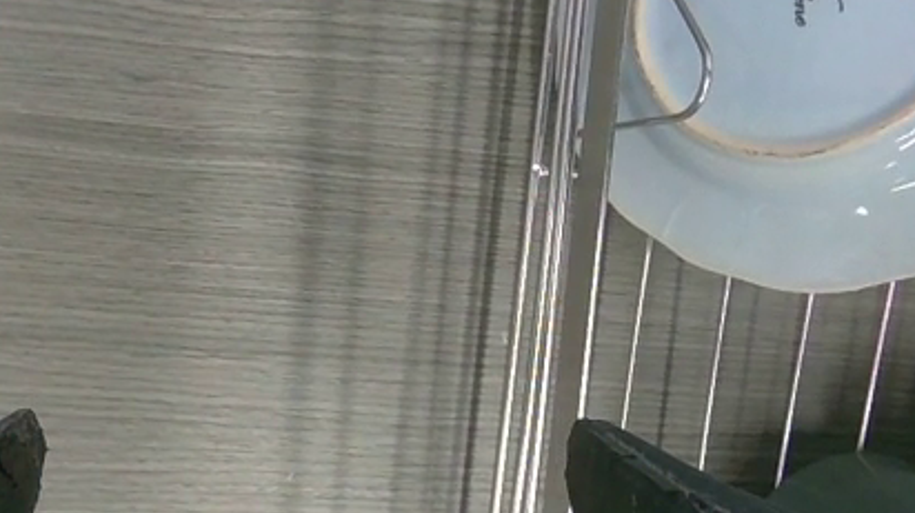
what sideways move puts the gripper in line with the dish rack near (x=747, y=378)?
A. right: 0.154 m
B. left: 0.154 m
A.

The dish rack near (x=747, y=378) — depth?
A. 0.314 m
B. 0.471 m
A.

